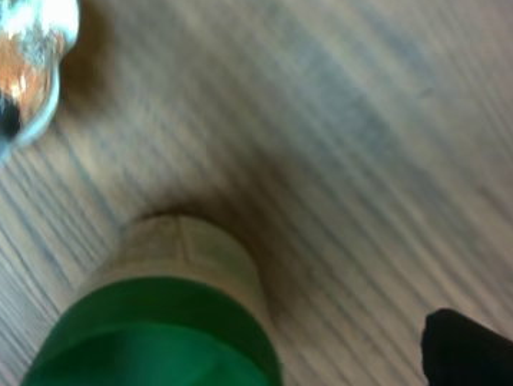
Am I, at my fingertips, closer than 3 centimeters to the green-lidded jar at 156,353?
yep
